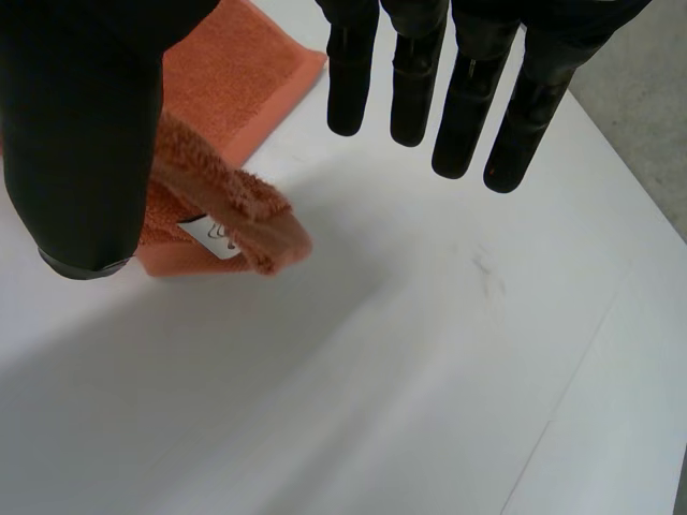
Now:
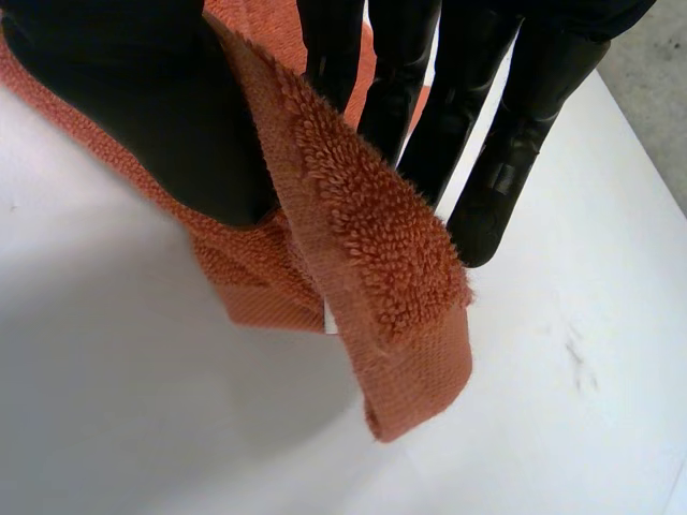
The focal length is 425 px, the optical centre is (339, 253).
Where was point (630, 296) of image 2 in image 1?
[539, 211]
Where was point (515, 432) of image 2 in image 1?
[425, 336]
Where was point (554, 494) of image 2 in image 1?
[464, 380]
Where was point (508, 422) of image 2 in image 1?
[417, 329]
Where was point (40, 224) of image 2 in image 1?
out of view
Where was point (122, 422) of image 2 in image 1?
[71, 364]
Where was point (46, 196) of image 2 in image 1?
out of view
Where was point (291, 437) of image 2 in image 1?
[217, 360]
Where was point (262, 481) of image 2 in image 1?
[196, 395]
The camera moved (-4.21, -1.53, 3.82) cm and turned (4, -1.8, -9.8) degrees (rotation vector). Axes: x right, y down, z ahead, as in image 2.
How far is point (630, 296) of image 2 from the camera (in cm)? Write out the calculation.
Match in image 1: (539, 211)
Lens distortion: small
Corrected for the turn = (539, 211) rotated by (-4, 1.8, 9.8) degrees = (557, 276)
Shift in x = 557 − 630 = -73 px
Pixels from centre = 557 − 339 = 218 px
Depth = (focal length × move right − pixels from centre × move ahead) ÷ shift = (425 × (-4.21) − 218 × 3.82) ÷ (-73) = (-1789.25 − 832.76) ÷ (-73) = -2622.01 ÷ (-73) = 35.9 cm
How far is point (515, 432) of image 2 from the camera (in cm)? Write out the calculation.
Match in image 1: (425, 336)
Lens distortion: small
Corrected for the turn = (425, 336) rotated by (-4, 1.8, 9.8) degrees = (422, 383)
Shift in x = 422 − 515 = -93 px
Pixels from centre = 422 − 339 = 83 px
Depth = (focal length × move right − pixels from centre × move ahead) ÷ shift = (425 × (-4.21) − 83 × 3.82) ÷ (-93) = (-1789.25 − 317.06) ÷ (-93) = -2106.31 ÷ (-93) = 22.6 cm
